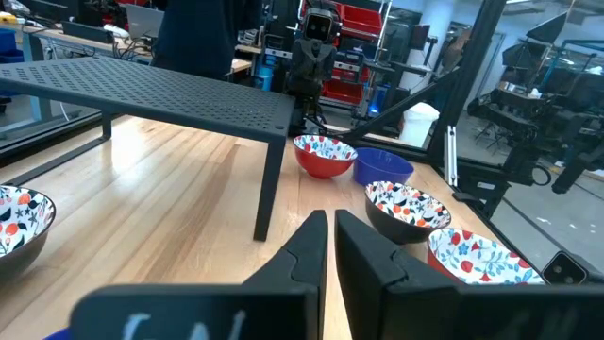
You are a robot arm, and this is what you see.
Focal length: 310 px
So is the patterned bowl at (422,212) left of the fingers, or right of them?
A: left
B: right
B
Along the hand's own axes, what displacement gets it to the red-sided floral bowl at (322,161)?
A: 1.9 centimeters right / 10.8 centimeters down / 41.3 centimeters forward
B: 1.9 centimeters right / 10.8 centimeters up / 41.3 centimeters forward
A
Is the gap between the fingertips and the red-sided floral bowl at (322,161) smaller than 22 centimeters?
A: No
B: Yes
A
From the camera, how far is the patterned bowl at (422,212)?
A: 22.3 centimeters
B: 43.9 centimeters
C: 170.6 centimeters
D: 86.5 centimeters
B
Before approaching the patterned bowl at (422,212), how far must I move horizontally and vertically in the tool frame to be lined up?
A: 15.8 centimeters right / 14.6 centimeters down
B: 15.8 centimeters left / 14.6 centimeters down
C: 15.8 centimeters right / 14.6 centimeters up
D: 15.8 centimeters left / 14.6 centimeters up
A
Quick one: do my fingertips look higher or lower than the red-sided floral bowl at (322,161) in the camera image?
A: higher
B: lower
B
